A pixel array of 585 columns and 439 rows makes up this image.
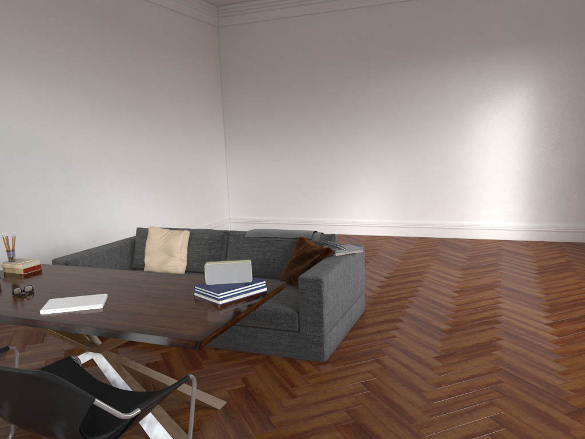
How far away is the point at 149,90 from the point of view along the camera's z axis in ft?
23.9

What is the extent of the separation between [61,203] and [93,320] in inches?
147

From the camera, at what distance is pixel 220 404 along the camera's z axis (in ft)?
10.5

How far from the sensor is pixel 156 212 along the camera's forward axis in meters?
7.50

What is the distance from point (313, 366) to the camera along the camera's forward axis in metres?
3.70

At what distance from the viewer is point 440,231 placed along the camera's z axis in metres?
8.11

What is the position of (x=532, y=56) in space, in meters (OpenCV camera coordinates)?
(3.43, -2.47, 7.22)

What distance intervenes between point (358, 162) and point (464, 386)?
18.2 feet

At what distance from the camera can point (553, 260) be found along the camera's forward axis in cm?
644

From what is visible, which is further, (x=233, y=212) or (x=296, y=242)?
(x=233, y=212)

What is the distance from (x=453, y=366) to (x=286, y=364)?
1198mm

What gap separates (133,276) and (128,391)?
3.66 ft

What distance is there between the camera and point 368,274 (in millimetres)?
6115

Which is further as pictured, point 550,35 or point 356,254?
point 550,35

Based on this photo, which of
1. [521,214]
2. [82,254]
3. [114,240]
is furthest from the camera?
[521,214]

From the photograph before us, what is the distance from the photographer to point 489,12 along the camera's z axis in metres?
7.34

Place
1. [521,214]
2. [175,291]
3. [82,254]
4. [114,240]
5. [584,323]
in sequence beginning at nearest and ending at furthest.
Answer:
[175,291] → [584,323] → [82,254] → [114,240] → [521,214]

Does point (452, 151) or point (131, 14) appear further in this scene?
point (452, 151)

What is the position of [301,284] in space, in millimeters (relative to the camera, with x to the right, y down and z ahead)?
(69, 394, 3714)

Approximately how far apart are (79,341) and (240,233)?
2.04 meters

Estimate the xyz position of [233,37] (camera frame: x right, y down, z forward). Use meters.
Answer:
(-1.03, -3.39, 8.88)

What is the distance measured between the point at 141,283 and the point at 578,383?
292 centimetres

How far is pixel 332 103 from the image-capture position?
27.7 ft
